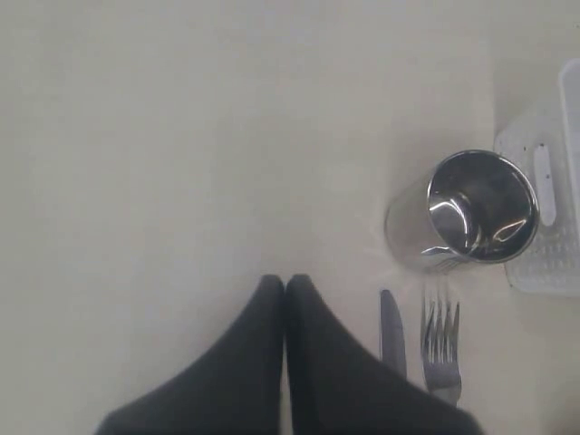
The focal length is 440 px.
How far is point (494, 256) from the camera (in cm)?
26.9
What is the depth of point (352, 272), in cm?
32.2
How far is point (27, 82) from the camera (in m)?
0.34
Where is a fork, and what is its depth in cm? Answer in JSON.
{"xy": [439, 333], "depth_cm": 31.5}
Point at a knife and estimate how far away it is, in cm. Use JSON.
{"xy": [393, 357], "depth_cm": 30.8}
